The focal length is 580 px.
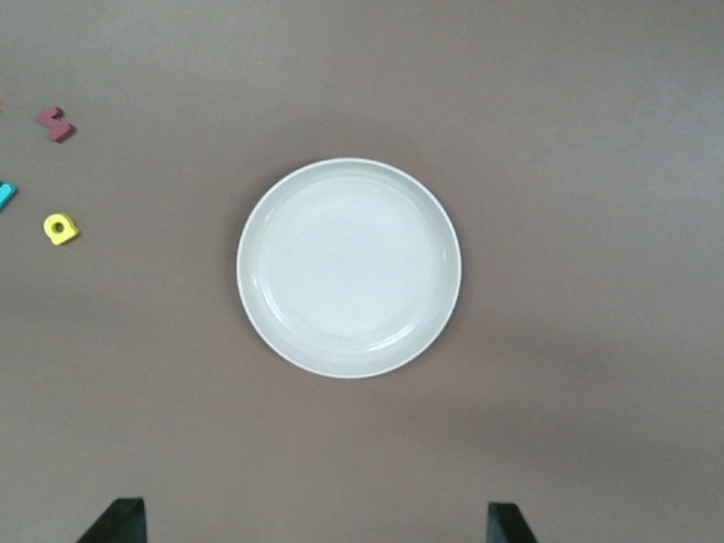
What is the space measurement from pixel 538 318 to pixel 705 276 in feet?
0.514

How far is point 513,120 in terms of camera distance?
1.675 feet

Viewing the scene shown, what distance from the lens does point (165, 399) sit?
56.5 cm

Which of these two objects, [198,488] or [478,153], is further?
[198,488]

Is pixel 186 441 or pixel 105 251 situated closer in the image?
pixel 105 251

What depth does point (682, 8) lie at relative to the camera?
49.1cm

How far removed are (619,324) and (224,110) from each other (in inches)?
16.19

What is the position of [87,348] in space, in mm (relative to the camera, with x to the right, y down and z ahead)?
(-266, 75, 556)

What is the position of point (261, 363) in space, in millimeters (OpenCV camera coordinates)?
(-97, 89, 557)

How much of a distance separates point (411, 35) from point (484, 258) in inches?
8.00

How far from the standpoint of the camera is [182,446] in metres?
0.574

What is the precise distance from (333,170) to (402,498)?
0.334 metres

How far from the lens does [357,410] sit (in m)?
0.563

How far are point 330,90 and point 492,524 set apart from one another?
17.00 inches

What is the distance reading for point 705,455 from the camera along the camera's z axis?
56.5 centimetres

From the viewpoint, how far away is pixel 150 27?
498 mm

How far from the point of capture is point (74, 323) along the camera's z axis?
1.809ft

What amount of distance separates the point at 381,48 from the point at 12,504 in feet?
1.918

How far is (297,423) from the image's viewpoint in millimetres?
567

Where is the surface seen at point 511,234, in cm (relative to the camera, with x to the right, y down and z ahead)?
(13.6, -3.3, 53.0)
